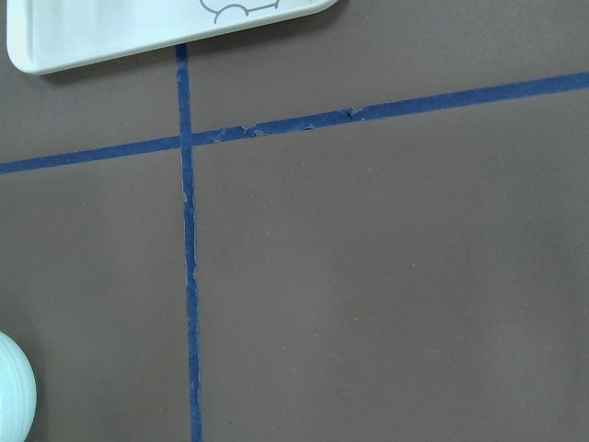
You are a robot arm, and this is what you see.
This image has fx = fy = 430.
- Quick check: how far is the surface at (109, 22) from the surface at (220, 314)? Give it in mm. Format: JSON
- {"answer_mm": 262}
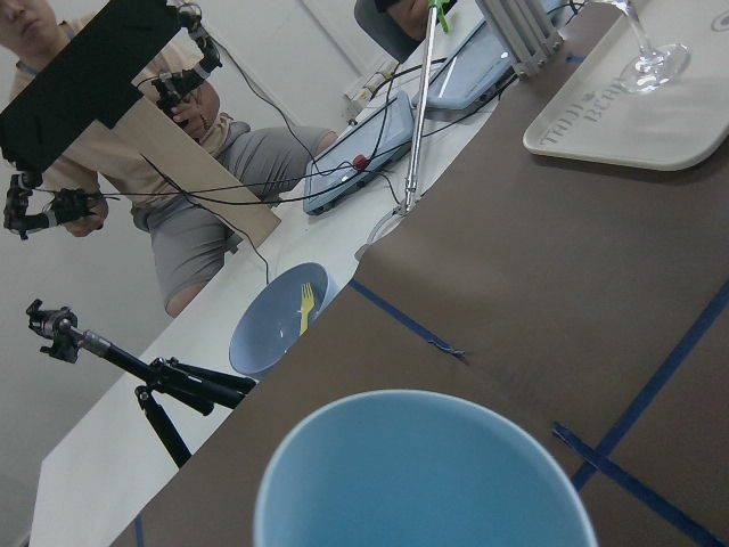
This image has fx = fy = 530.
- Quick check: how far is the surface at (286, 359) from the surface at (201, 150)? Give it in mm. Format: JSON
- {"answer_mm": 639}
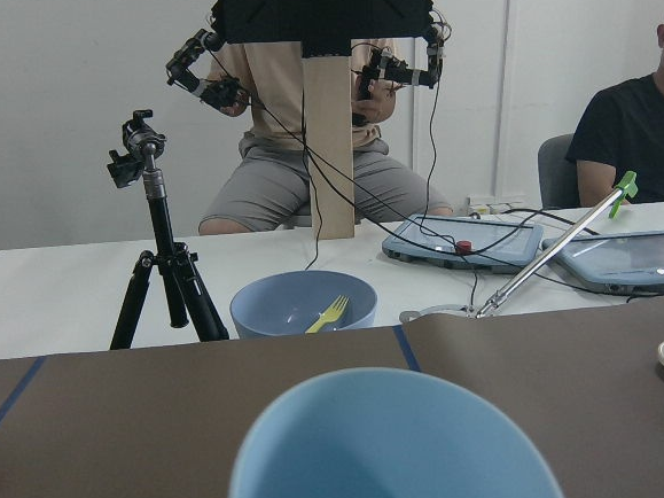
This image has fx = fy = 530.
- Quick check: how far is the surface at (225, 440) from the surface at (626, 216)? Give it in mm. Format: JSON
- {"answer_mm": 1144}
